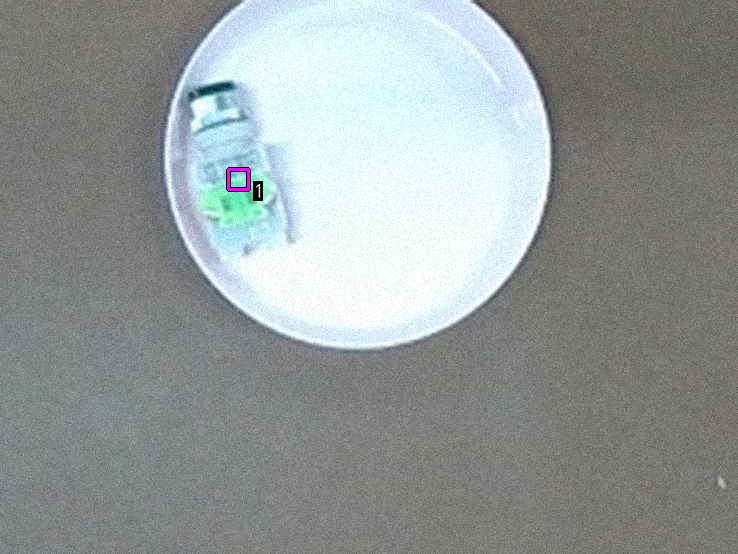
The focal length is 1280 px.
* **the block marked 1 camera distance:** 23 inches
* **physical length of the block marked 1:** 3 inches
